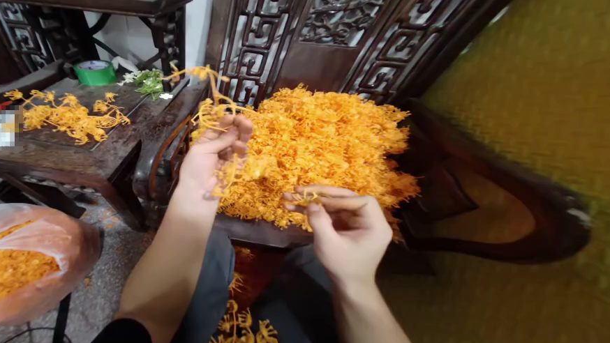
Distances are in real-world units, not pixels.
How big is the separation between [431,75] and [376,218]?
622 mm

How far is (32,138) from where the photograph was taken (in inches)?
9.61

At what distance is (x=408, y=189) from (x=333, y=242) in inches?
17.30

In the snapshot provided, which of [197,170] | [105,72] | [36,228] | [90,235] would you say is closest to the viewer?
[197,170]

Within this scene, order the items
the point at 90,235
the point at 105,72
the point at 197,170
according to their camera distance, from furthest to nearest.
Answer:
the point at 90,235
the point at 105,72
the point at 197,170

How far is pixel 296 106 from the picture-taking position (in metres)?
0.518

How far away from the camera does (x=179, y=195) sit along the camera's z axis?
229 millimetres

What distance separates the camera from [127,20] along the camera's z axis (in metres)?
0.437

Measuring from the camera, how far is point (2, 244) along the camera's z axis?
0.897 ft

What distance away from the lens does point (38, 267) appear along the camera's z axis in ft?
1.017

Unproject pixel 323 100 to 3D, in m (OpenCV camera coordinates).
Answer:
(0.036, -0.201, 0.524)

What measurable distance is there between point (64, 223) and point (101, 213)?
0.900 ft

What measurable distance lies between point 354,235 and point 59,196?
77.5 centimetres

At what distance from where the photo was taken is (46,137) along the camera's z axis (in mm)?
259

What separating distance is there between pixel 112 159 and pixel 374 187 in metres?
0.527

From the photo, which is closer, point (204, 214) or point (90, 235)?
point (204, 214)

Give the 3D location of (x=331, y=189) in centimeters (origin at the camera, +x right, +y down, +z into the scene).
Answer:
(2.5, 2.7, 29.2)

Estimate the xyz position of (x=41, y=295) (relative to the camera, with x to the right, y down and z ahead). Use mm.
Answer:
(-550, 381, 314)

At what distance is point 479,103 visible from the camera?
686mm

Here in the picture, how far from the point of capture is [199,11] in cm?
48.5

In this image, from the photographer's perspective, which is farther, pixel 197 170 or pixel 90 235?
pixel 90 235

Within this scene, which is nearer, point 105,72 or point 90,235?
point 105,72

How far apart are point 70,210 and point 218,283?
0.611 metres
